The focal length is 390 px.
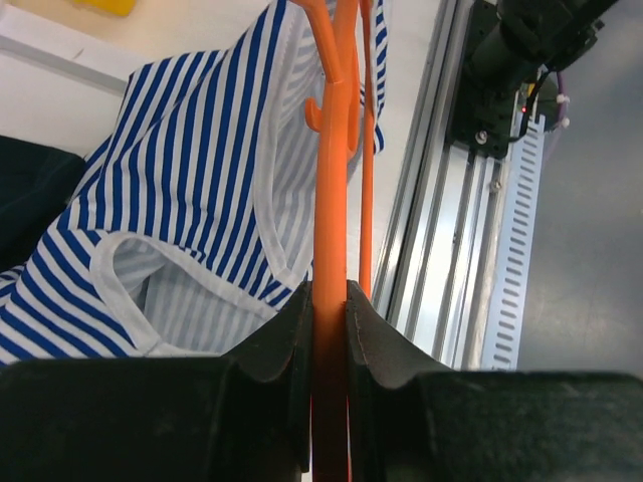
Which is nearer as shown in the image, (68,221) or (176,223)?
(68,221)

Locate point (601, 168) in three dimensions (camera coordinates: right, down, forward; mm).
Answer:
(325, -87, 459)

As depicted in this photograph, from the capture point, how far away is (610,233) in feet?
1.443

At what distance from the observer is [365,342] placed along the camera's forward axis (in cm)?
8.9

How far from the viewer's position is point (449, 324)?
0.366m

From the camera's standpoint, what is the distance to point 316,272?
11.8 cm

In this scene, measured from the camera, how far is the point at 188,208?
10.62 inches

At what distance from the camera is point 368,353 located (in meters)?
0.082

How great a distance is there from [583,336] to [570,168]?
18.9cm

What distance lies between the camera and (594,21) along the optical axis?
31.1 cm

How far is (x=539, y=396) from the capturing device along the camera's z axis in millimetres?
32

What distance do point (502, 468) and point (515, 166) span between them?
45.4 cm

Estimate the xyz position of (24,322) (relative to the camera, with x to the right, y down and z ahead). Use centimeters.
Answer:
(-15.6, 4.2, 20.0)

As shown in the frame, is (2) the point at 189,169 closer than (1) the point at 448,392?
No

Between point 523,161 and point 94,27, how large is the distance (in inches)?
17.51

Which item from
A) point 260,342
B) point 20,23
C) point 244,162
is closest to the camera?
point 260,342

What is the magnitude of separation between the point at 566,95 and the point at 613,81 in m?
0.088

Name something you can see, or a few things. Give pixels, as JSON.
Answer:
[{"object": "orange hanger", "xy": [335, 181]}]
